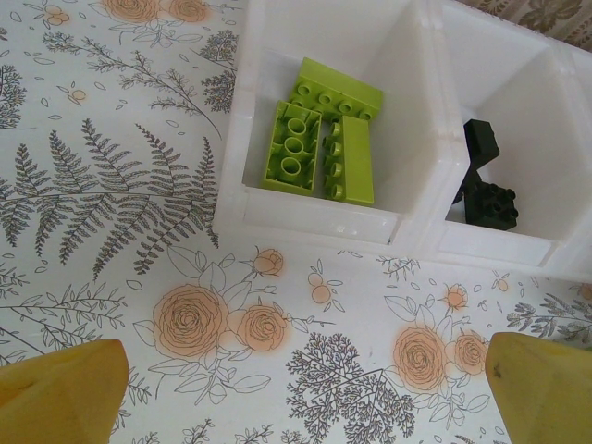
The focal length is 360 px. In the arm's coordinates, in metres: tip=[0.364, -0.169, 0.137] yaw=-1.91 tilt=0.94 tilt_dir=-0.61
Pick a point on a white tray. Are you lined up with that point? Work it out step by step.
White tray: pixel (314, 218)
Spot straight below the gripper: (232, 374)
Gap right in the image ≈ 0.034 m
Gap up in the image ≈ 0.079 m
Image right, in the arm's axes = (cos(yaw), sin(yaw)) = (cos(-1.91), sin(-1.91)) = (-0.333, -0.943)
Image up, in the arm's axes = (-sin(yaw), cos(yaw)) = (0.943, -0.333)
Move = gap right * image right + gap up * image up = 0.034 * (-0.333, -0.943) + 0.079 * (0.943, -0.333) = (0.063, -0.058) m
New position = tip + move = (0.364, -0.169) + (0.063, -0.058) = (0.427, -0.227) m
Distance to move = sqrt(0.063^2 + (-0.058)^2) = 0.086 m
Lined up (within 0.02 m)? 0.086 >= 0.02, so no
